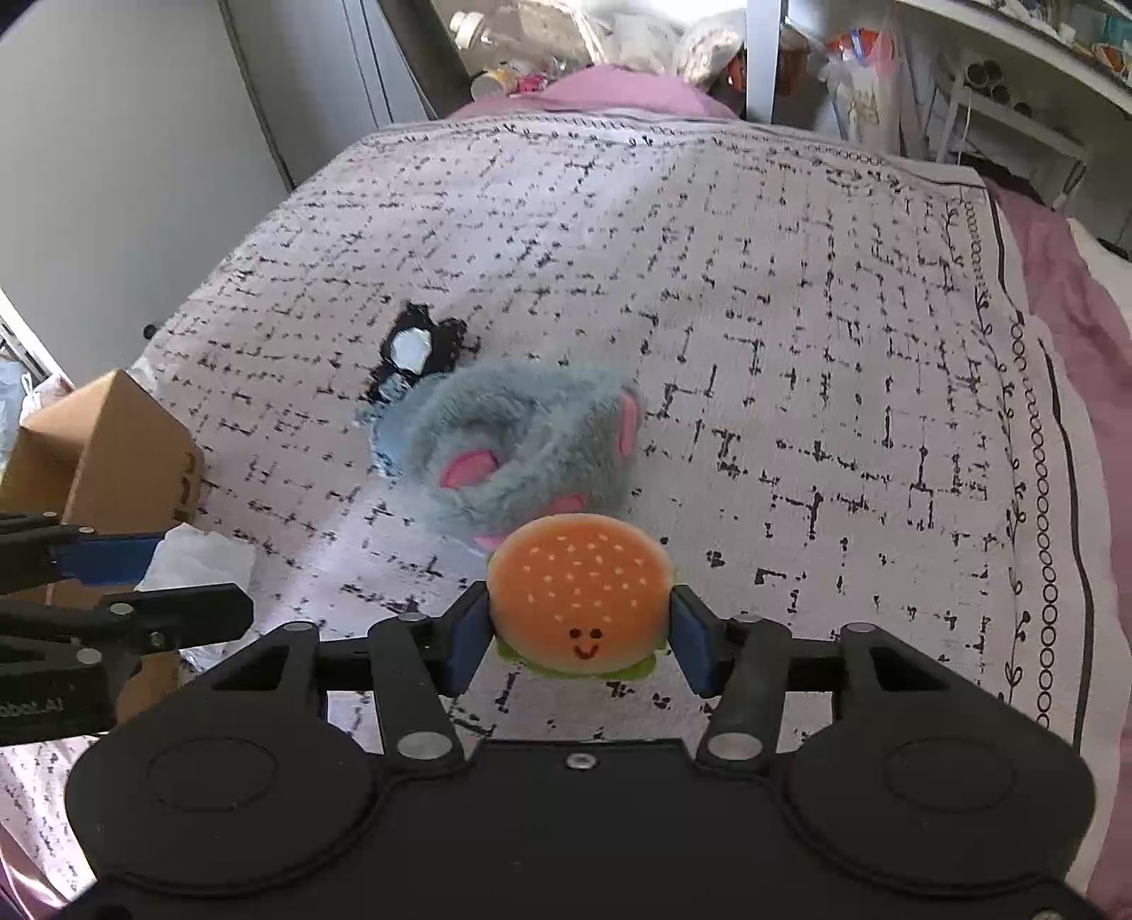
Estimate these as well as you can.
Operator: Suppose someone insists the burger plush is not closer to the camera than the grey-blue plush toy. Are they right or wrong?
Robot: wrong
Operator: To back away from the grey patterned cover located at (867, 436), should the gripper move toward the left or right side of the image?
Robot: left
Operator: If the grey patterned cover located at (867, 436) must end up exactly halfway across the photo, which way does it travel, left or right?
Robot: left
